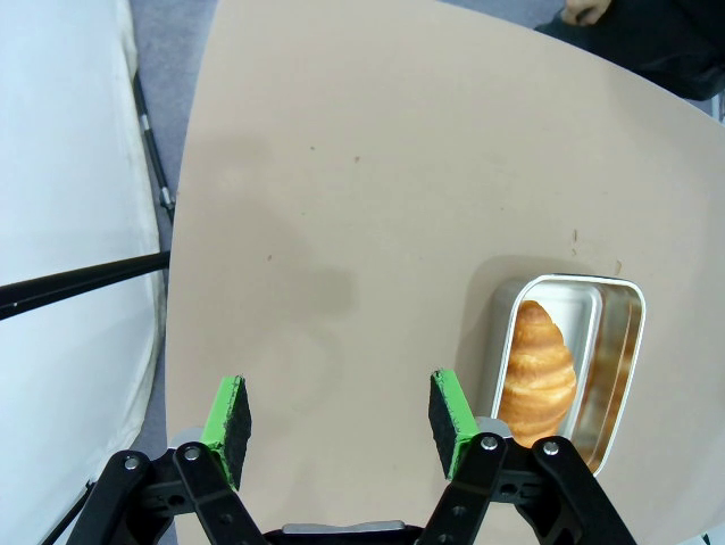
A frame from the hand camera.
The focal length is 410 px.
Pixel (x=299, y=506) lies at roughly 33.0 centimeters from the camera.
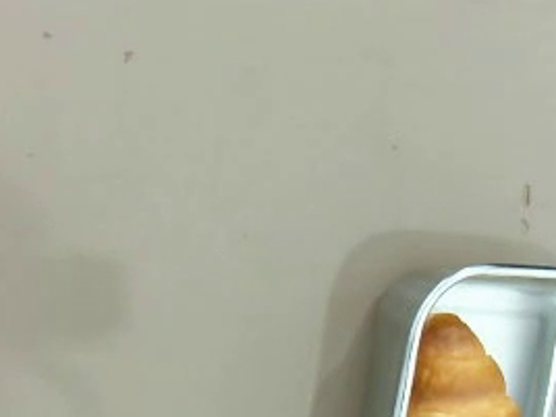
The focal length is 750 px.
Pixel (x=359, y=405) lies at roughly 33.1 centimeters from the camera.
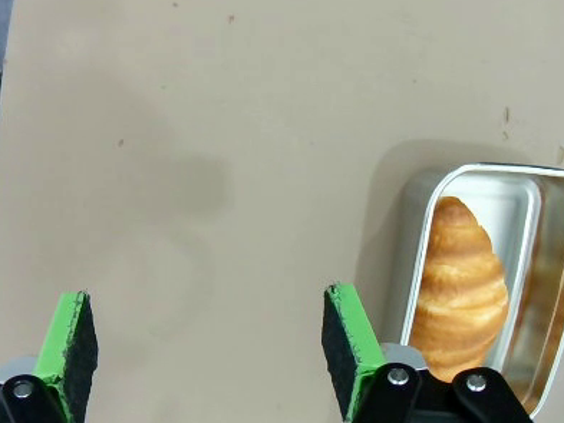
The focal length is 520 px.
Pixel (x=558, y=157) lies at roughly 34.2 centimeters from the camera.
